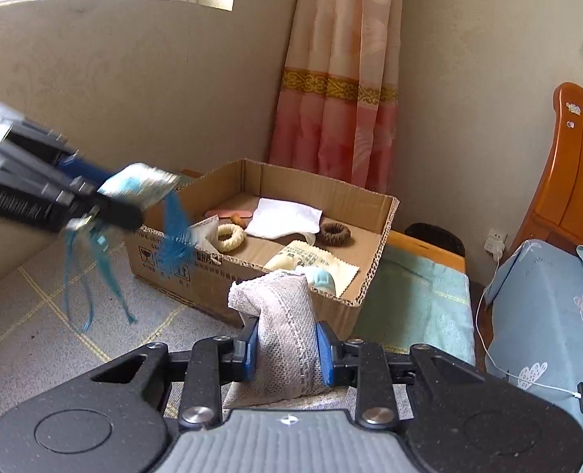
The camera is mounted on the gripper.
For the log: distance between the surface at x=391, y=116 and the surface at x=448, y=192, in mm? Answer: roughly 436 mm
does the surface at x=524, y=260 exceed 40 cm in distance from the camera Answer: yes
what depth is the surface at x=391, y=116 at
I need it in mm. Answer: That's 878 mm.
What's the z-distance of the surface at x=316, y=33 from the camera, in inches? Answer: Roughly 27.9 in.
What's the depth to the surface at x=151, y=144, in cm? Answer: It's roughly 50.4 cm from the lens.
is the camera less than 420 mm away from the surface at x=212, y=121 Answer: no
